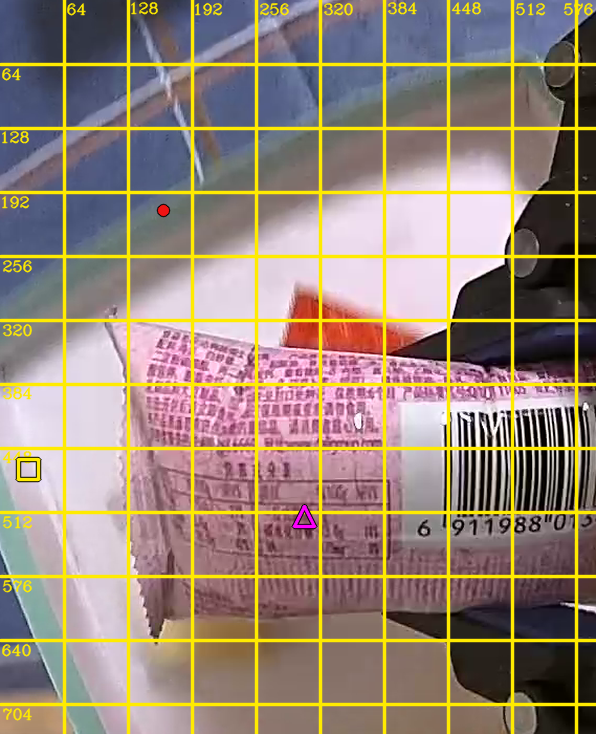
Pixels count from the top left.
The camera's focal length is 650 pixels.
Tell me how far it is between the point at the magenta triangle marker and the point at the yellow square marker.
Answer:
about 18.6 cm
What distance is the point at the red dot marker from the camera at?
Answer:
about 19.4 cm
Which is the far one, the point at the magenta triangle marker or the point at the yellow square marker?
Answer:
the point at the yellow square marker
